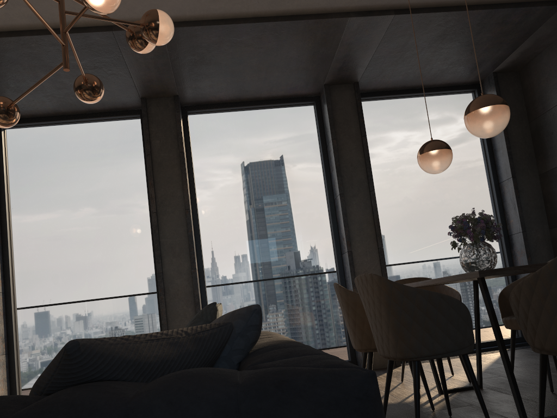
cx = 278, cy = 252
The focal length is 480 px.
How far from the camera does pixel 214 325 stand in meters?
1.38

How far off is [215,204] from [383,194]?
1859mm

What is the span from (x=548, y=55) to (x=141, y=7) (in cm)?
400

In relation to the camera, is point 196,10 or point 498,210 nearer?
point 196,10

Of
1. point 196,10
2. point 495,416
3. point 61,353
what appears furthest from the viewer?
point 196,10

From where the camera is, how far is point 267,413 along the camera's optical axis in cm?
89

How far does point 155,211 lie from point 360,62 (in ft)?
8.19

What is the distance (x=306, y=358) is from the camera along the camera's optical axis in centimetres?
111

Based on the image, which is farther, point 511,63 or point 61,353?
point 511,63

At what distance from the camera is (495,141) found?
213 inches

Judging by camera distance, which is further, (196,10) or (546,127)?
(546,127)

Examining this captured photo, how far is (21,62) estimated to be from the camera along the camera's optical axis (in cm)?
402

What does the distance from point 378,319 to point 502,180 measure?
3724mm

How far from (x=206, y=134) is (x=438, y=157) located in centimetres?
277

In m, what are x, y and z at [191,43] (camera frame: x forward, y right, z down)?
(4.05, -0.73, -1.76)

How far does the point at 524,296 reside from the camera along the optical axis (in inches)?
79.3

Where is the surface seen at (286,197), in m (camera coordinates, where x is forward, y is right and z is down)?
(5.22, 0.09, -0.61)

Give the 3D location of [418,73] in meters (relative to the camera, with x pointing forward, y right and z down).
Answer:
(5.13, 1.49, -1.91)

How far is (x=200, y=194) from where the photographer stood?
16.8 ft

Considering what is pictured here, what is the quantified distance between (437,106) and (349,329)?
3581 millimetres

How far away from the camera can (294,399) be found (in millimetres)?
899

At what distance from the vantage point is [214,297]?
500 centimetres

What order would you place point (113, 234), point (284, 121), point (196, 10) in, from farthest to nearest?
point (284, 121), point (113, 234), point (196, 10)
